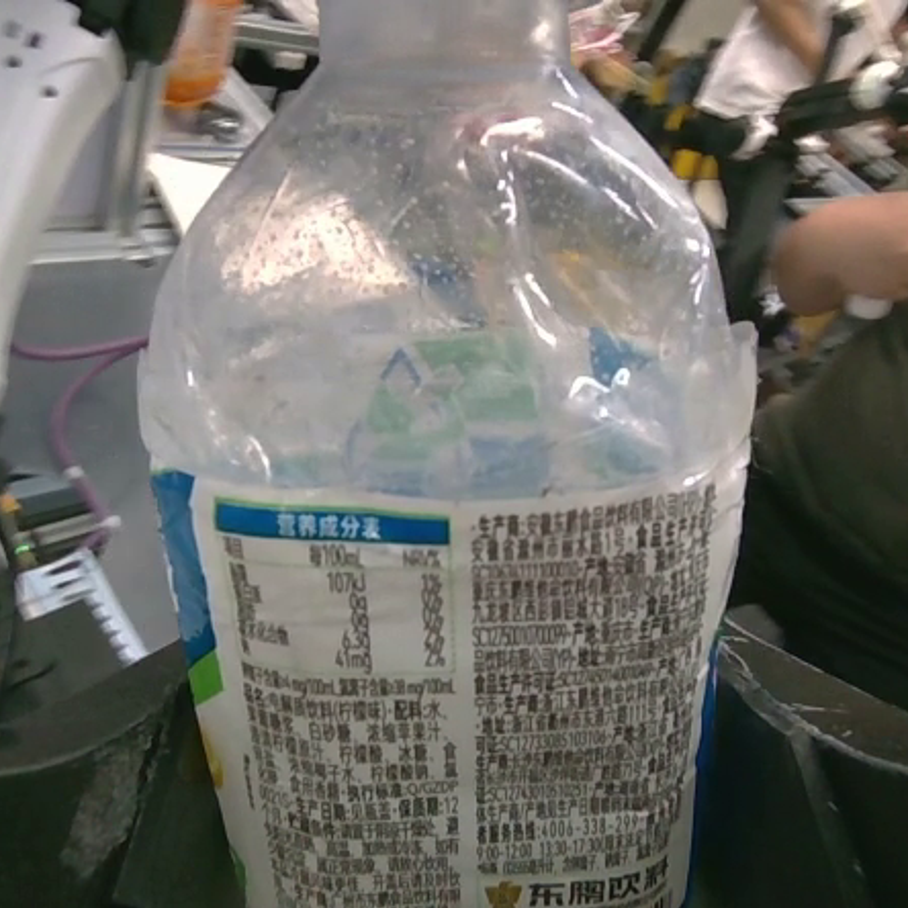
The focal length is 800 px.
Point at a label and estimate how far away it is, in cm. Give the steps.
Pixel: (452, 694)
Edge pixels: (202, 727), (699, 733)
Apparent span = √((699 − 202)² + (733 − 727)²) = 497 px
Physical span ≈ 5.6 cm
Depth = focal length × physical span / apparent span = 800 × 5.6 / 497 = 9.0 cm
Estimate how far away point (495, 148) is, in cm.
8.4
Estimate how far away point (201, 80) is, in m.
0.89
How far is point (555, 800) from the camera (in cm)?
8.7
